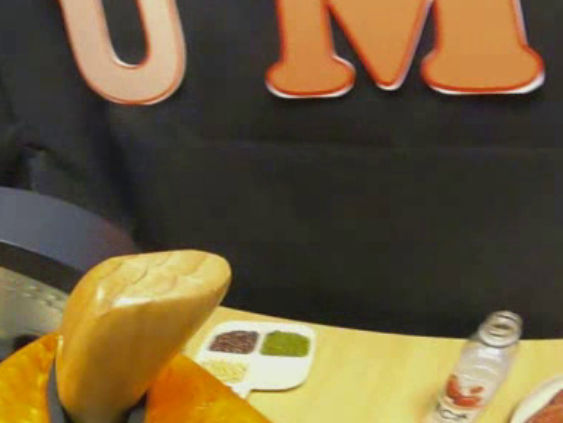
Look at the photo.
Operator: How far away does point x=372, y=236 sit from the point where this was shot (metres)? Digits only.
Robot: 0.698
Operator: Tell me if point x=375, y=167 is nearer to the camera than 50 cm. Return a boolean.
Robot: False
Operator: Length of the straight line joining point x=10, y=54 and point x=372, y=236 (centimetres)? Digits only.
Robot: 80.3
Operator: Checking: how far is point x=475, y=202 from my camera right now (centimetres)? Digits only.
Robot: 61.5
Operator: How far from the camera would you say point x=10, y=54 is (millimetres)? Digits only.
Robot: 795
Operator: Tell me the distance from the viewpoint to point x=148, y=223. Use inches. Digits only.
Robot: 33.9
